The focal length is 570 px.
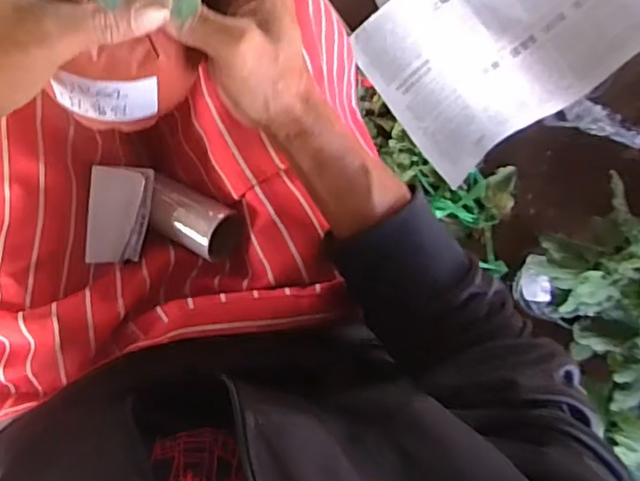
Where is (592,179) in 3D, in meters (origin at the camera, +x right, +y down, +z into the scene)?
(0.425, -0.098, 0.990)

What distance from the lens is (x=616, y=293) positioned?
2.315 feet

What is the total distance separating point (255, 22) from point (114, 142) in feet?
0.628

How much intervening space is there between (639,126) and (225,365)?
84.5 cm

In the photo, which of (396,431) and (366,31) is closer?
(396,431)

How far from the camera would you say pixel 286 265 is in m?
0.437

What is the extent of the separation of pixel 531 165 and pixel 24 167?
780mm

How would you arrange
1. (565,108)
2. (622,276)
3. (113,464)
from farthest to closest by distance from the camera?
(565,108), (622,276), (113,464)

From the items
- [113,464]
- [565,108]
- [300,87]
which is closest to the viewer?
[113,464]

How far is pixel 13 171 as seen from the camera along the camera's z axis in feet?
1.284

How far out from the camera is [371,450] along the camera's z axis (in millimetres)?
355

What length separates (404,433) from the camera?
345mm

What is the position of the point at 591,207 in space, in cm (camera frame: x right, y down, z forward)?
(41.6, -5.2, 97.2)

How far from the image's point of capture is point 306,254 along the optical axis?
439 mm

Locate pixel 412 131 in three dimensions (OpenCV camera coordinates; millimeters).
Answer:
(131, -161, 875)

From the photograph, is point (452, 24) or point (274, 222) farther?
point (452, 24)

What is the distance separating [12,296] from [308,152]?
0.251 meters

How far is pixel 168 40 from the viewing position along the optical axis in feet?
1.024

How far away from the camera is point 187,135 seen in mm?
456

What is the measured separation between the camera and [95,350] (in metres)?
0.414

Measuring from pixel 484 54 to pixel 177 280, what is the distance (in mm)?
614

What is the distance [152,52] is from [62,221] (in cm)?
17.7

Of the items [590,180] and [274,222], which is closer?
[274,222]
